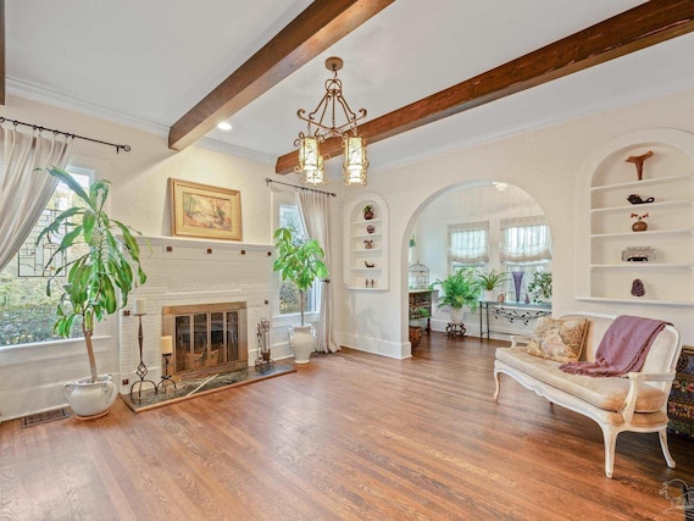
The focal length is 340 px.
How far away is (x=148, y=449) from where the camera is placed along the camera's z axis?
2495mm

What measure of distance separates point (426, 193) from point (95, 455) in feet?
15.1

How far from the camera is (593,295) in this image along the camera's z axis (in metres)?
3.70

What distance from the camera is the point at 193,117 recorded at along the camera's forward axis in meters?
3.47

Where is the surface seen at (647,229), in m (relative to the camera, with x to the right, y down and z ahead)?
(2.92, -0.30, 3.42)

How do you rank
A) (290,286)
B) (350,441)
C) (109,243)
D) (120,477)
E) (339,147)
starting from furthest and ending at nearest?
(290,286) > (339,147) > (109,243) > (350,441) > (120,477)

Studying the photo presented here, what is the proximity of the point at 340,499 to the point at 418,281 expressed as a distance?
6208 millimetres

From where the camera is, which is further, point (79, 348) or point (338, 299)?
point (338, 299)

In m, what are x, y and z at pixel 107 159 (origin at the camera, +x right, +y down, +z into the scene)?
(-2.57, -1.09, 3.59)

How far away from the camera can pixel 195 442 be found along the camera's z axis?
103 inches

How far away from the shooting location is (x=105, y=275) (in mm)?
3037

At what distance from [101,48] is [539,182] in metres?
4.39

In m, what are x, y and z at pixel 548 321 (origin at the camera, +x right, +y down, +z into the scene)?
(2.01, 0.61, 3.48)

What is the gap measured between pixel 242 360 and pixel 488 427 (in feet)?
10.1

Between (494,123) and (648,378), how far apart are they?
294 centimetres

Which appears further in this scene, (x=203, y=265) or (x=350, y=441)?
(x=203, y=265)

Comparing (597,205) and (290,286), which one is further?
(290,286)

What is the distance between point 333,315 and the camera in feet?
18.9

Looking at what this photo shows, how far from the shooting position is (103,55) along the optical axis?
2.64m

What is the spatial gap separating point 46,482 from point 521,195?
7.29 m

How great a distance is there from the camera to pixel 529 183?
406 cm

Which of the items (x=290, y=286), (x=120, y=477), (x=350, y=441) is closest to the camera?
(x=120, y=477)

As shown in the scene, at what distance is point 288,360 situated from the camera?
5064mm
